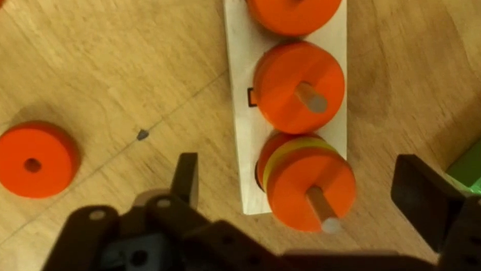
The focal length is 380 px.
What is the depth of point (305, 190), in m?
0.153
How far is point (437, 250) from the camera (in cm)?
13.1
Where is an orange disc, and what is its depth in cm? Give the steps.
Pixel: (34, 149)
Edges: (35, 121), (35, 197)
Apparent span = 197 − 121 = 76 px
Actual span ≈ 3.6 cm
Distance = focal length × actual span / apparent span = 380 × 3.6 / 76 = 18.0 cm
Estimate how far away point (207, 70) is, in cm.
17.8
